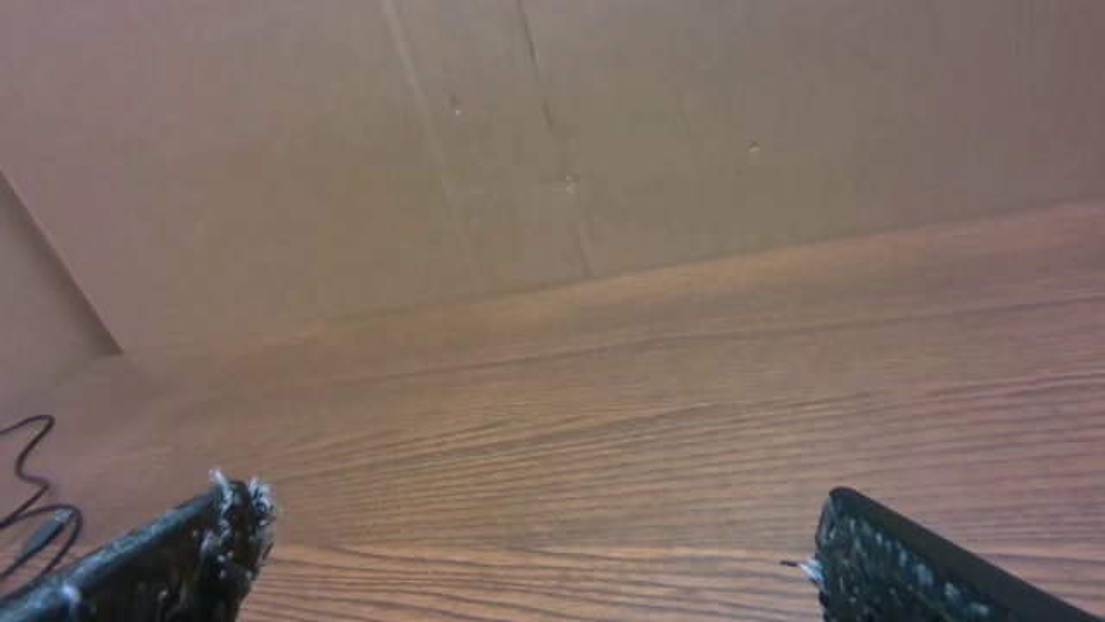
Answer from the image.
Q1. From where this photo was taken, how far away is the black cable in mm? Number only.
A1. 511

